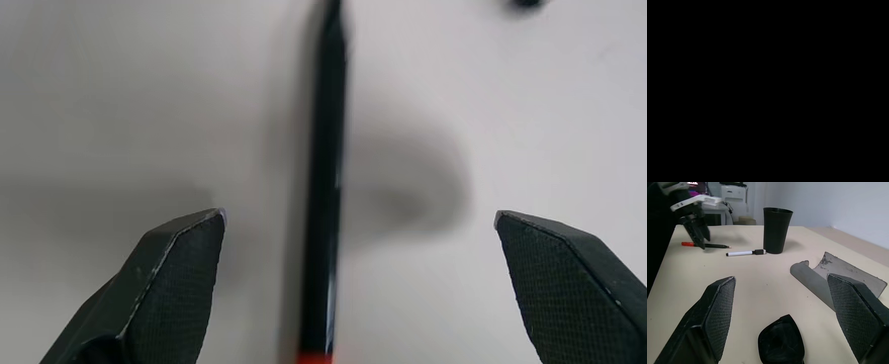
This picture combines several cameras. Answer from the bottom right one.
What is the distance between the camera and pixel (x=827, y=225)? Use cm.
Answer: 84.4 centimetres
Does the black sunglasses at (x=781, y=339) or pixel (x=853, y=338) sit farther from the camera?
Answer: The black sunglasses at (x=781, y=339)
Camera-to-pixel (x=659, y=282) range? Use cm.
Answer: 28.5 centimetres
Let me know the depth of pixel (x=727, y=322). Use cm.
Answer: 8.2 centimetres
I'm wondering how far pixel (x=853, y=338) is from the black sunglasses at (x=781, y=339). Use cm.
Answer: 12.0 centimetres
the depth at pixel (x=727, y=282)? Use cm.
Answer: 8.8 centimetres
What depth does the camera see pixel (x=822, y=299) at? Use cm.
Answer: 27.3 centimetres
Does the gap between the lens and pixel (x=656, y=289) exceed 20 centimetres?
Answer: Yes
